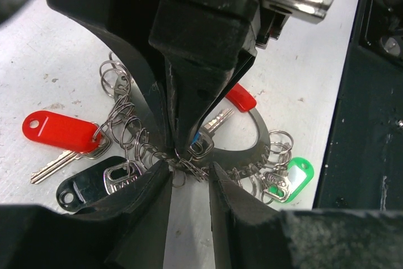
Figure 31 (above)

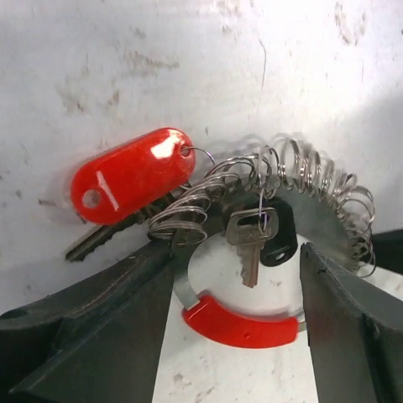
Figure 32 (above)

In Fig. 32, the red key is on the left.
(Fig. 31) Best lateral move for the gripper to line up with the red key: left.
